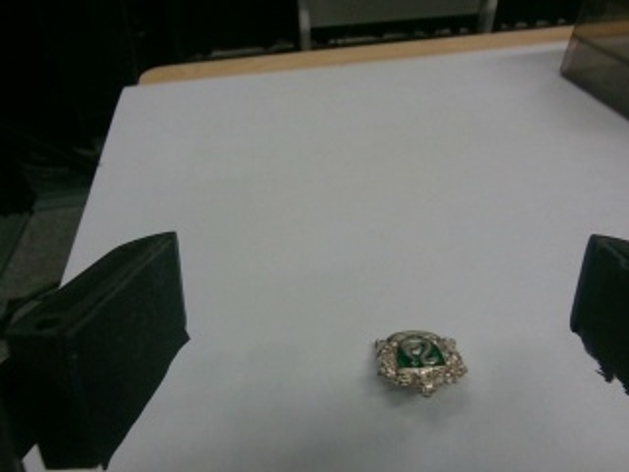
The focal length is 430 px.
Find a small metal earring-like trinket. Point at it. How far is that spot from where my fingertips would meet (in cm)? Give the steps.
Where the fingertips would meet: at (374, 264), depth: about 11.4 cm
Small metal earring-like trinket: at (419, 358), depth: about 16.8 cm
Ahead = object depth - fingertip depth = 16.8 - 11.4 = 5.4 cm
Right of the fingertips: about 2.3 cm
Down from the fingertips: about 4.1 cm
Straight-line distance = sqrt(ahead^2 + right^2 + down^2) = sqrt(5.4^2 + 2.3^2 + 4.1^2) = 7.2 cm
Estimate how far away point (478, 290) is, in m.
0.21
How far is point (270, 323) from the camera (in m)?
0.20
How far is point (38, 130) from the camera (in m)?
1.36
